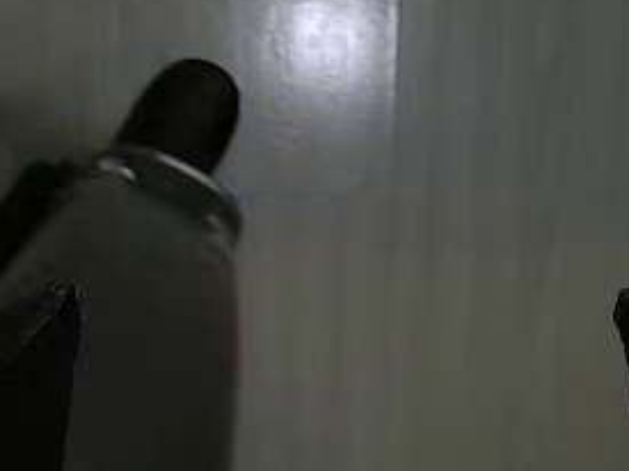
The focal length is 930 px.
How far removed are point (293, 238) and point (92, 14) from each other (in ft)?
0.655

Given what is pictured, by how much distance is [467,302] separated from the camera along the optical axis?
65.4cm

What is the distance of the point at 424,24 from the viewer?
620 millimetres

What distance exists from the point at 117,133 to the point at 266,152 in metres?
0.100

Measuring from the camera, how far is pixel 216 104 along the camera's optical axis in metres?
0.599

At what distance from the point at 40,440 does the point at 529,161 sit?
57.1 cm

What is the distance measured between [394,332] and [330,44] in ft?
0.665

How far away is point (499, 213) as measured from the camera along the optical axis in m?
0.646

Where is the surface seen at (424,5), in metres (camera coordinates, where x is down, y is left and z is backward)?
(-0.153, -0.073, -0.618)

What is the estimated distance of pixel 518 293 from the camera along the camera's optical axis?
65.5cm

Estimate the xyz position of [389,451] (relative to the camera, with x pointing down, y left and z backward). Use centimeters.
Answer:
(15.2, -5.3, -67.0)

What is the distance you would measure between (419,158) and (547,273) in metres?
0.121

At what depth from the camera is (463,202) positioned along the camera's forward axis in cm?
64.2

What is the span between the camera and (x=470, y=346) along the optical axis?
65.9cm

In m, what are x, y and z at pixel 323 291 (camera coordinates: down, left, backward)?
(0.038, -0.006, -0.648)

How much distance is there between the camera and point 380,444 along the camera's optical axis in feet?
2.193

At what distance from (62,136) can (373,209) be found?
0.214m

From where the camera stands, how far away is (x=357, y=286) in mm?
649
